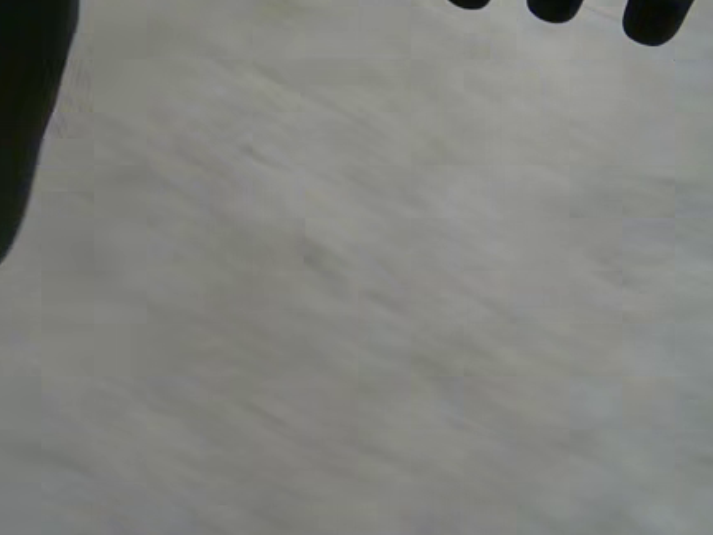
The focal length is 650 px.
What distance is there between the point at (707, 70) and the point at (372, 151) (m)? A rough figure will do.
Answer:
0.47
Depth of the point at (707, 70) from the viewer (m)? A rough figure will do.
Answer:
0.82
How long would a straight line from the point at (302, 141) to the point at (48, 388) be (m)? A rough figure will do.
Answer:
0.33
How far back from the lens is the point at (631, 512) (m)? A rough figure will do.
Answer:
0.66
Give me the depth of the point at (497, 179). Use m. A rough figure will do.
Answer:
0.71
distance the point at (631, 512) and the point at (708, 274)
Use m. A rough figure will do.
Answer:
0.28
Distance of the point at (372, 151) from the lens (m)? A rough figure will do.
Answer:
0.68
